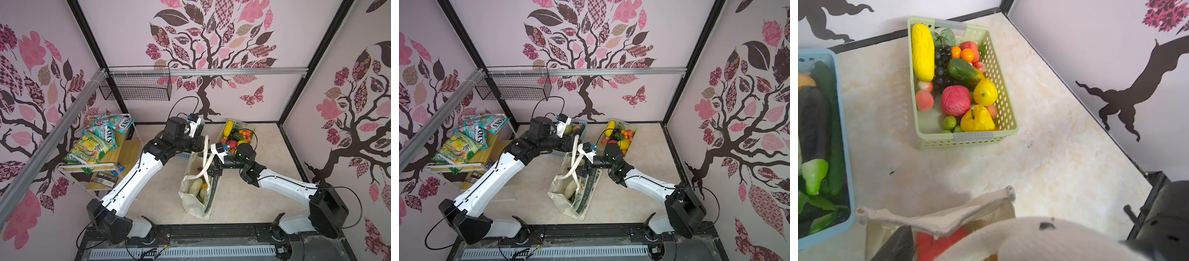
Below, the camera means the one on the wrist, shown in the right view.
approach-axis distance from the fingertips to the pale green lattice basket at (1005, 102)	37.7 centimeters
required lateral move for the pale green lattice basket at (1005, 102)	Right
